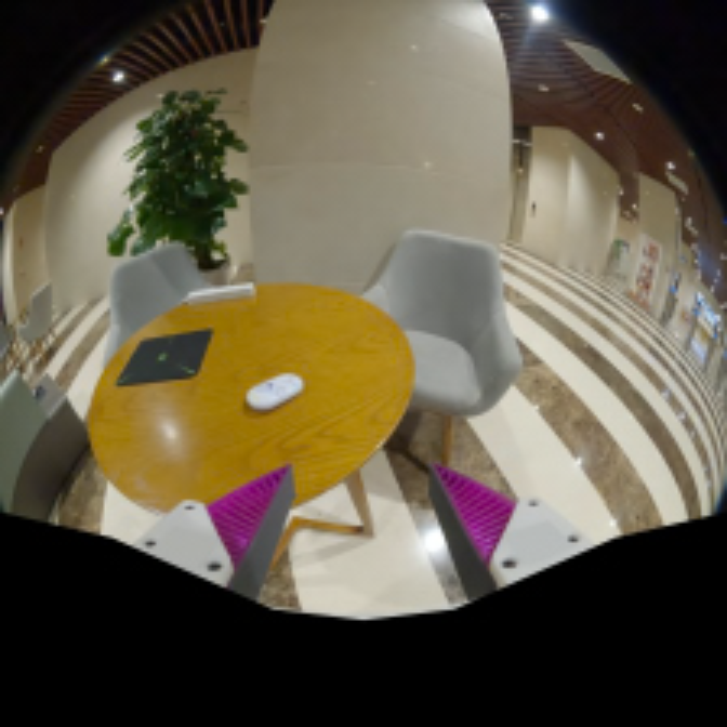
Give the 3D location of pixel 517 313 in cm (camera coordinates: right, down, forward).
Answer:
(172.3, -55.3, 282.2)

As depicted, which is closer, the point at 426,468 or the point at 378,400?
the point at 378,400

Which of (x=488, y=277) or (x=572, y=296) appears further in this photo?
(x=572, y=296)

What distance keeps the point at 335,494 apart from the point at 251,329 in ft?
2.757

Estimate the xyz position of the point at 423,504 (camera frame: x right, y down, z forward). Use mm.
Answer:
(266, 633, 1135)

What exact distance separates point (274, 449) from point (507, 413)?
1.618 meters

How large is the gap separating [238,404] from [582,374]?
8.630 ft

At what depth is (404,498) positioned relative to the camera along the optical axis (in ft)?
3.815

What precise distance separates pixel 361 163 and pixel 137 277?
1.240 metres

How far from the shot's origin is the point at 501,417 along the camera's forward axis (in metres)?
1.603

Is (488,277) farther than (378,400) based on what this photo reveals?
Yes

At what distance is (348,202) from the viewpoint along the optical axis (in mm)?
1187

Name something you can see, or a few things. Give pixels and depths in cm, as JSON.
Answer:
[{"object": "round wooden table", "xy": [326, 423], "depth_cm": 45.0}, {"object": "broad cream pillar", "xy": [374, 131], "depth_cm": 98.8}, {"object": "white mouse", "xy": [274, 391], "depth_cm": 47.3}, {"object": "potted plant", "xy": [186, 170], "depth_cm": 117.2}]

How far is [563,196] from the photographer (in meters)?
4.272

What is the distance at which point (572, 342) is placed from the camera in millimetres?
2392

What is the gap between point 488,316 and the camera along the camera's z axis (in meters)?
1.170

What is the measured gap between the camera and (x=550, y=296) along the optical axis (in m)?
3.357

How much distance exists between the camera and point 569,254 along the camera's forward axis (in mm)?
5006
